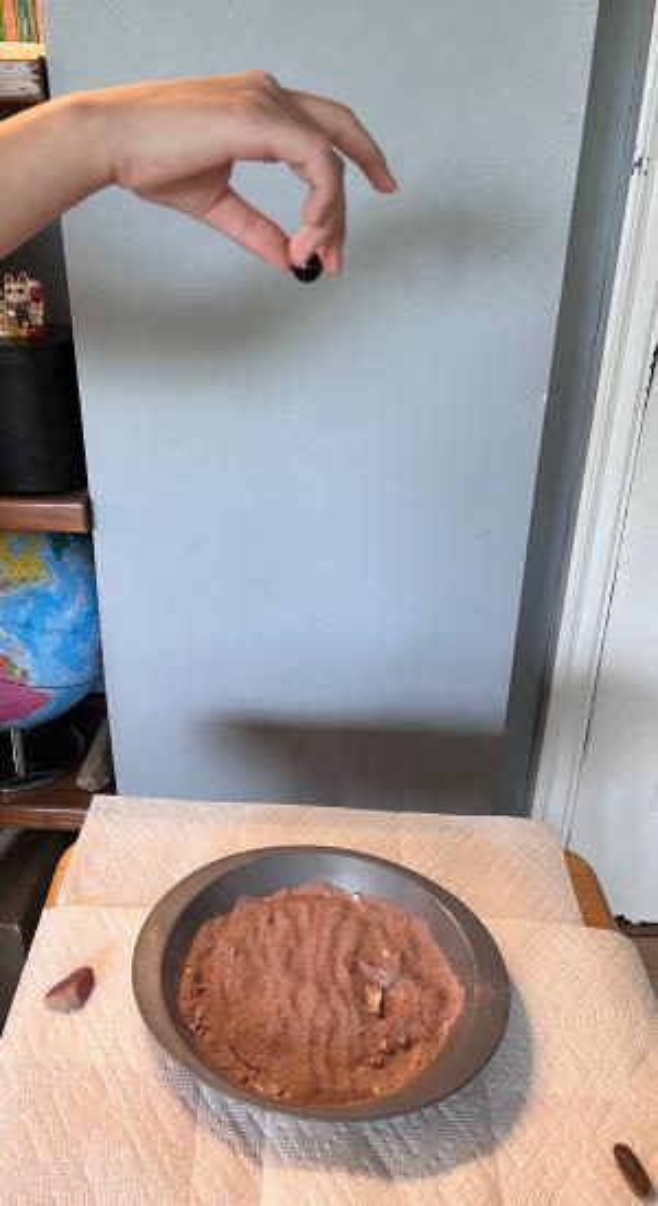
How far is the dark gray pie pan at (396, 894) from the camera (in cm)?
78.3
